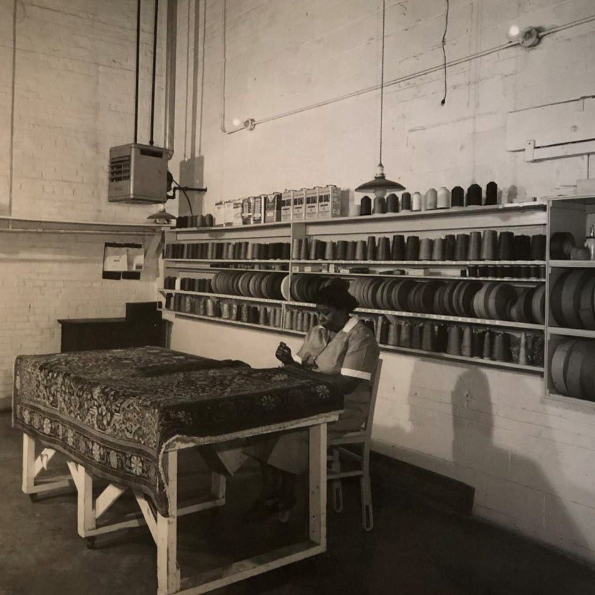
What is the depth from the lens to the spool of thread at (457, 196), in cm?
418.8
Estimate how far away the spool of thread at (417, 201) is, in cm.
444.5
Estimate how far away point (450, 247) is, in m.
4.289
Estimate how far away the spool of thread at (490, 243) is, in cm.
397.1
